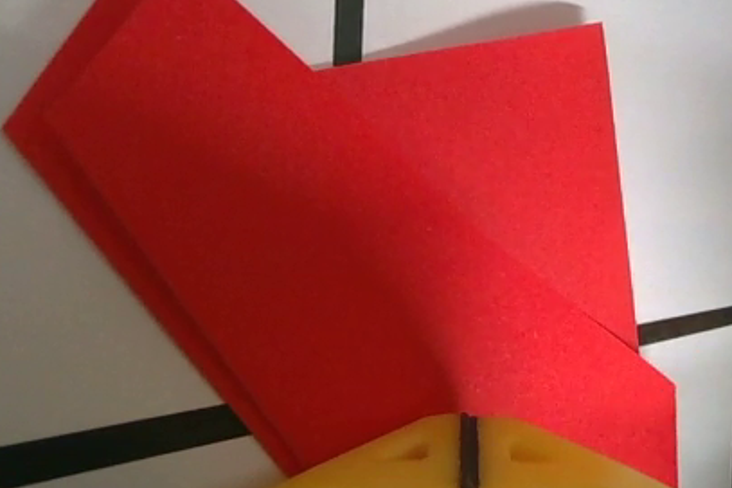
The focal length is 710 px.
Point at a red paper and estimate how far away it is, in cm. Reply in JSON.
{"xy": [249, 179], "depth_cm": 7.5}
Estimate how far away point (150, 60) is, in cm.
6.8
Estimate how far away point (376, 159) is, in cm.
8.4
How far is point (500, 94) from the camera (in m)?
0.097
